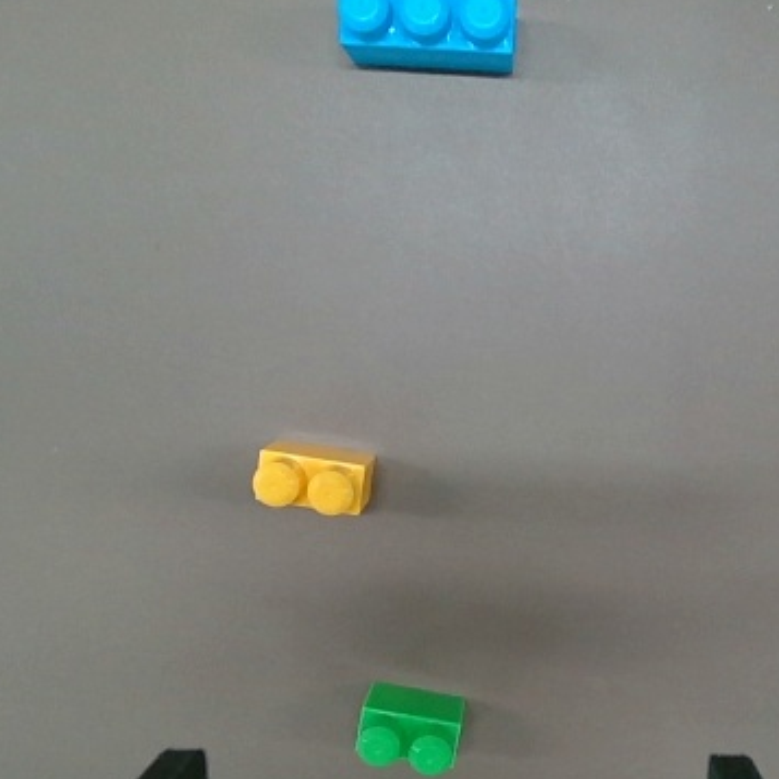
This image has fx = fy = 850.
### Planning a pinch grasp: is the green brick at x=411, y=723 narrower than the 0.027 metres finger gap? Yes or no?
No.

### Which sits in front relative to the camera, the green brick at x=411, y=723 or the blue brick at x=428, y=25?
The blue brick.

